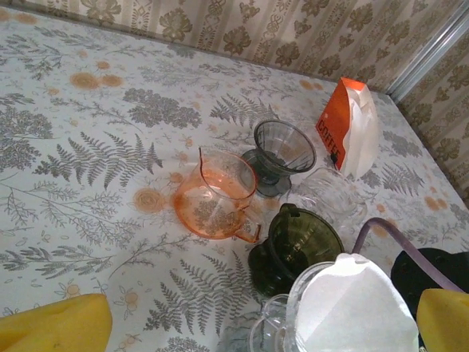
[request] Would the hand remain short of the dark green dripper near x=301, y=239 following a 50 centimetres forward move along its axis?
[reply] no
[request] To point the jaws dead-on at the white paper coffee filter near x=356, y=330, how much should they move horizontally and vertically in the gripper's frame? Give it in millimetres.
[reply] 71 millimetres right; 120 millimetres down
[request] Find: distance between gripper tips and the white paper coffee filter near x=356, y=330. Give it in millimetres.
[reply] approximately 167 millimetres
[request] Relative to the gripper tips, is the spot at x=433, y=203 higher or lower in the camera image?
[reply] higher
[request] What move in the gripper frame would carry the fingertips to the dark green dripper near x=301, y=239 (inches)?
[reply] 2.2 inches right; 6.6 inches down; 10.9 inches forward
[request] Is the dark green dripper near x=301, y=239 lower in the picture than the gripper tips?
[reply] no
